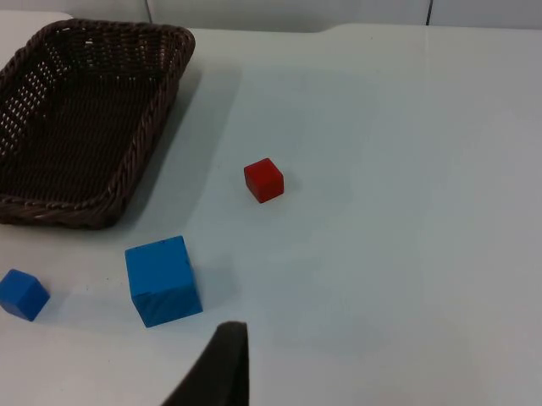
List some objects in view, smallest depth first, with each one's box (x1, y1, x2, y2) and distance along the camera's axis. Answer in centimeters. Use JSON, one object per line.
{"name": "blue cube", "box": [125, 236, 202, 327], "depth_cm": 39.9}
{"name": "blue cube", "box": [0, 269, 50, 321], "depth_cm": 42.8}
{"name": "red cube", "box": [244, 158, 284, 203], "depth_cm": 50.0}
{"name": "dark brown wicker basket", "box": [0, 19, 195, 228], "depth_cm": 62.6}

